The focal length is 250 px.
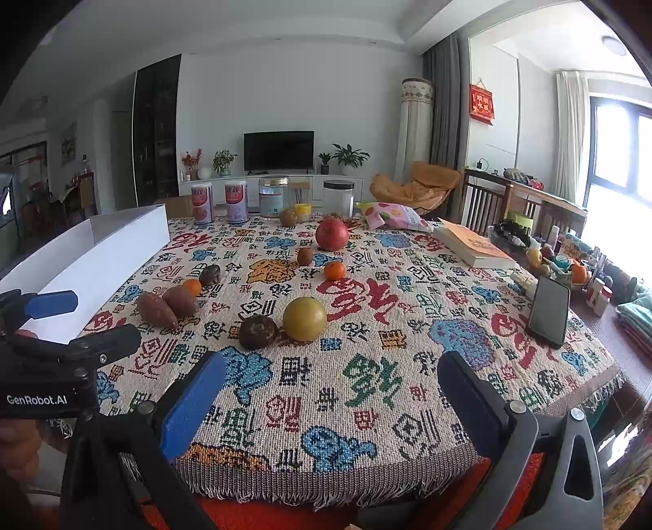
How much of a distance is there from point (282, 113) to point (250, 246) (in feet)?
9.39

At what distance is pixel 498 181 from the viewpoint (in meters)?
1.65

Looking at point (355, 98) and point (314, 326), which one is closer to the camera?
point (314, 326)

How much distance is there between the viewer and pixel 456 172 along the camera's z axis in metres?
2.07

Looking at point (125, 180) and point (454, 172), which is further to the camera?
point (125, 180)

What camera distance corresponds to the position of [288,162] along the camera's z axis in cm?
283.2

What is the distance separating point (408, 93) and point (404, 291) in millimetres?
2969

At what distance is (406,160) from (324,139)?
3.351 ft

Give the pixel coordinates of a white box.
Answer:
[102, 253]

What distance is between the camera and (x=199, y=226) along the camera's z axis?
2.138ft

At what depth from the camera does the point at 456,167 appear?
2.24m

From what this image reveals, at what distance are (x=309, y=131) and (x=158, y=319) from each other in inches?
119.22

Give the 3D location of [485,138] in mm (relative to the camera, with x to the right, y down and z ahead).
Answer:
(1657, -1508, 1968)

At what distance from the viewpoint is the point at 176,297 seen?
29.1 cm

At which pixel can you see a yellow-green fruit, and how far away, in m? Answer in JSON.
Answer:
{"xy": [305, 318], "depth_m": 0.267}

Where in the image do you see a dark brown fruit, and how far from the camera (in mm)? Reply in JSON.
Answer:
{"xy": [258, 332], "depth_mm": 263}

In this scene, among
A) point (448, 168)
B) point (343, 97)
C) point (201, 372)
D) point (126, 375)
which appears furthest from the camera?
point (343, 97)

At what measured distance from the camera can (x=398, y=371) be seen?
24.8 cm

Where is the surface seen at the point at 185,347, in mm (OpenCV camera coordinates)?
(-173, 80, 256)

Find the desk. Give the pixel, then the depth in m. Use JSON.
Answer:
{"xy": [367, 457], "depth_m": 0.164}

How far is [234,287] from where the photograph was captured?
0.38m
